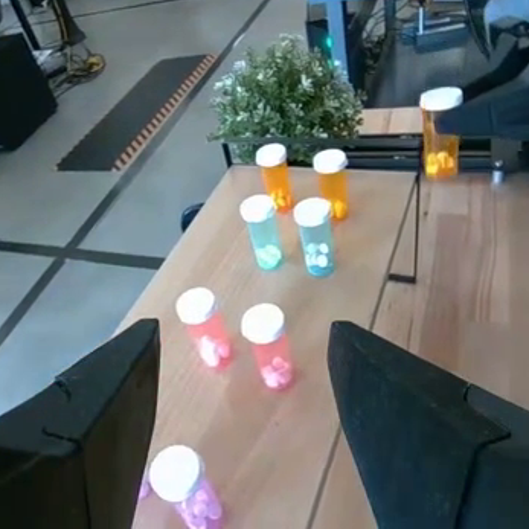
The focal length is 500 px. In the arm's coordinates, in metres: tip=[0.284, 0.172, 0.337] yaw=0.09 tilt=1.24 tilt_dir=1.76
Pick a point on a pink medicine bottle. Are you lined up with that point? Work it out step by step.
Pink medicine bottle: at (177, 473)
Going straight down, the gripper lands: below the image
Offset right in the image ≈ -0.068 m
Offset up in the image ≈ 0.049 m
Image right, in the arm's axes = (cos(yaw), sin(yaw)) = (cos(0.09), sin(0.09)) = (0.996, 0.090)
Image up, in the arm's axes = (-sin(yaw), cos(yaw)) = (-0.090, 0.996)
Move = offset right × image right + offset up × image up = -0.068 × (0.996, 0.090) + 0.049 × (-0.090, 0.996) = (-0.072, 0.043) m
New position = tip + move = (0.284, 0.172) + (-0.072, 0.043) = (0.212, 0.215) m
Length of the move = √((-0.072)² + 0.043²) = 0.084 m
Lined up (within 0.02 m)? 0.084 ≥ 0.02, so no
